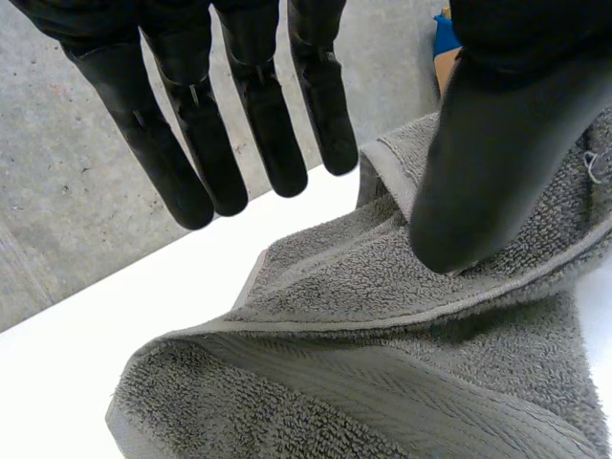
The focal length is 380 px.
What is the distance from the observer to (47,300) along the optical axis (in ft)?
1.82

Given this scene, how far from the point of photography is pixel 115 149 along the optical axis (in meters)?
0.61

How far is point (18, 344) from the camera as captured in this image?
1.488 ft

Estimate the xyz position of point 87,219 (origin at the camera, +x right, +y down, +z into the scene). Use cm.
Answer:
(-34.7, -2.1, 58.9)

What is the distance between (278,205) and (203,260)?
0.627ft

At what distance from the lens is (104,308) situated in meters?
0.47

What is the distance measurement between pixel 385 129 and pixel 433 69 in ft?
1.14

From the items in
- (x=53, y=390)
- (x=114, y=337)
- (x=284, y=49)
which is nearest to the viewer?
(x=53, y=390)

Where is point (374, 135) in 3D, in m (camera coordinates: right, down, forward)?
(0.187, -0.271, 1.044)

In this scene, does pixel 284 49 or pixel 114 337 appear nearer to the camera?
pixel 114 337

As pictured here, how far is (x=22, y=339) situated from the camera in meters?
0.46

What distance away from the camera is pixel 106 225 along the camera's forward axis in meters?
0.61

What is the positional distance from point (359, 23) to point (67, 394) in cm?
102.6

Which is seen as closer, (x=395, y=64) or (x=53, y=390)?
(x=53, y=390)

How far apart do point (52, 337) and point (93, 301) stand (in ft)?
0.26

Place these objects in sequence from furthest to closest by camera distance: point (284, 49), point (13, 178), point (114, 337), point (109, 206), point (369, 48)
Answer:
point (369, 48) > point (284, 49) > point (109, 206) > point (13, 178) > point (114, 337)

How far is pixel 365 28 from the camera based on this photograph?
1.01 meters

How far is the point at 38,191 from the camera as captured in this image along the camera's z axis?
547 millimetres

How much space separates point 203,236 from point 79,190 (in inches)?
7.90

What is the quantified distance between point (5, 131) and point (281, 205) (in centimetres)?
41.3

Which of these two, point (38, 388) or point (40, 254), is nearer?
point (38, 388)

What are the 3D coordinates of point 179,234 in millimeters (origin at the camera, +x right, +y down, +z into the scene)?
(-234, 4, 688)

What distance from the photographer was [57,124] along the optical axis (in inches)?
22.04
